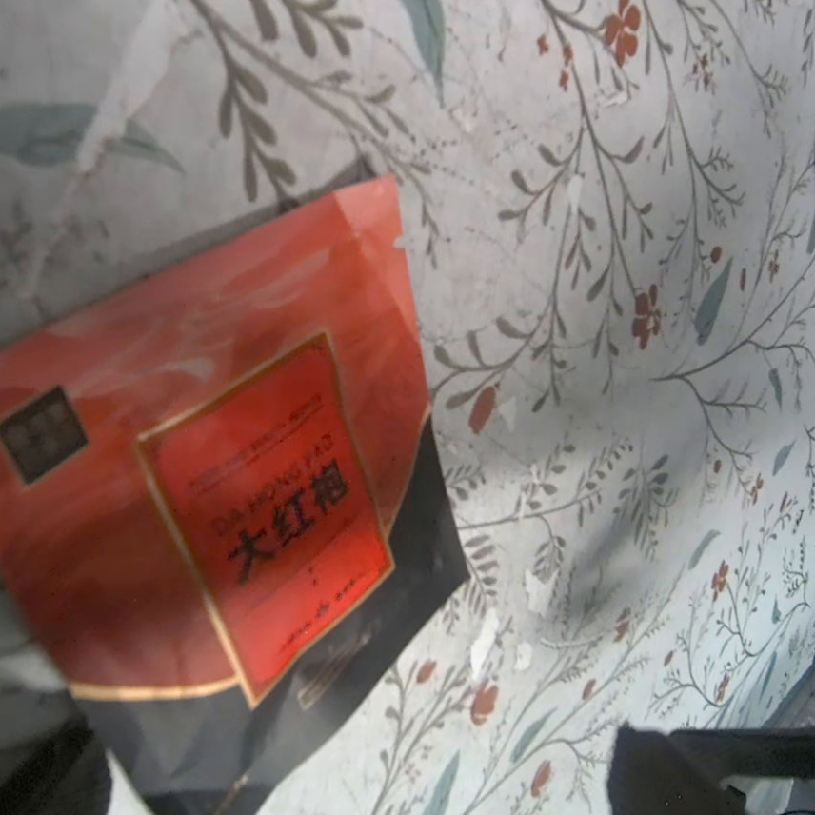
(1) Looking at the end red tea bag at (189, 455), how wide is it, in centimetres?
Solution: 7.8
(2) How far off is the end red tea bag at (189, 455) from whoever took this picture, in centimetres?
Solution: 9.5
